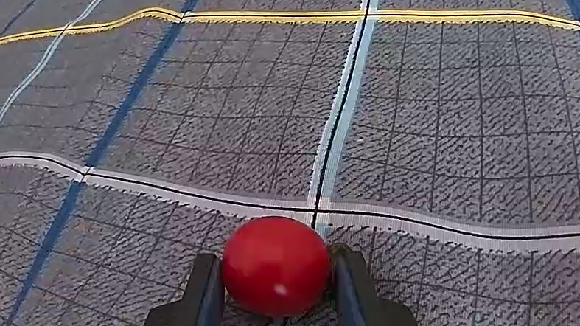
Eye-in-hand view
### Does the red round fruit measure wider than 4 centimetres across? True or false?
false

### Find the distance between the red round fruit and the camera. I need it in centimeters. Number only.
11.0

